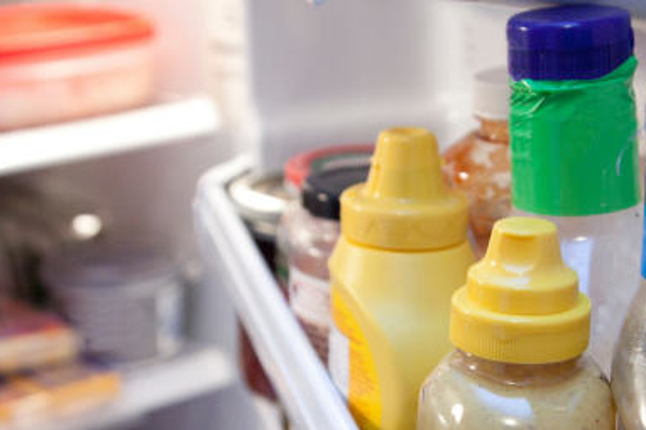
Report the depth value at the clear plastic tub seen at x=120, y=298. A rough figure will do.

The clear plastic tub seen at x=120, y=298 sits about 107 centimeters away.

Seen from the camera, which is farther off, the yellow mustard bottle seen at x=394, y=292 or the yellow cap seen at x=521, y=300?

That's the yellow mustard bottle.

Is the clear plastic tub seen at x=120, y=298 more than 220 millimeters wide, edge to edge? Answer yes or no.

No

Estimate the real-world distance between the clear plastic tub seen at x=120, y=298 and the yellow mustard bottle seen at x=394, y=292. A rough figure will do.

About 58 centimeters apart.

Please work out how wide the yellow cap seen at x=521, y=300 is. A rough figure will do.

Something like 4 centimeters.

